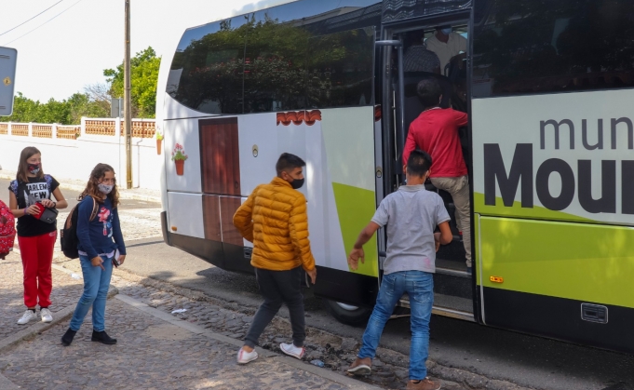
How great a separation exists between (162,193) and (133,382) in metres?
4.39

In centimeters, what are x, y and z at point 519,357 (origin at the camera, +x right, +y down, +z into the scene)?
(170, 137, 606)

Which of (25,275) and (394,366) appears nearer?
(394,366)

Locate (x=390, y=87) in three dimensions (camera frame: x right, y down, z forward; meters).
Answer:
(0.64, -0.93, 6.22)

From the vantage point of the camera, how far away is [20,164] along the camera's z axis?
6.86 meters

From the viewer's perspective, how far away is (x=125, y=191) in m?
24.7

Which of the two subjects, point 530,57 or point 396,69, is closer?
point 530,57

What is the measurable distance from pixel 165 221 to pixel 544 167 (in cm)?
588

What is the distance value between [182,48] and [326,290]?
3.90 m

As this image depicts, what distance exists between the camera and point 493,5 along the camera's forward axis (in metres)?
5.34

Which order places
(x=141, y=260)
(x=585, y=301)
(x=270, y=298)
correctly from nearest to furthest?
(x=585, y=301), (x=270, y=298), (x=141, y=260)

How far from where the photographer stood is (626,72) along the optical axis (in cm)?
457

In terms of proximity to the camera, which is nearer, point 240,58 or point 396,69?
point 396,69

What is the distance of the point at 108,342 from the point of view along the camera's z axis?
657 cm

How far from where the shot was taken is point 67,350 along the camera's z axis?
642 centimetres

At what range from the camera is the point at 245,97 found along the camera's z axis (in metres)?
7.87

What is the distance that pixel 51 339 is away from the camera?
6.77m

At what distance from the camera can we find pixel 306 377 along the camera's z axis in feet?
18.0

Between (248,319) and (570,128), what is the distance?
4.01 m

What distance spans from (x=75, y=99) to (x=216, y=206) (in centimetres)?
4924

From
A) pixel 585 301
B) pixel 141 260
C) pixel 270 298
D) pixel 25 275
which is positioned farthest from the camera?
pixel 141 260

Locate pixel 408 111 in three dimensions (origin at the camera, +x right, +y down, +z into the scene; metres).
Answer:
(0.84, -0.77, 6.58)

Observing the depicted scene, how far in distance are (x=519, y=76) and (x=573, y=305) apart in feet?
5.47
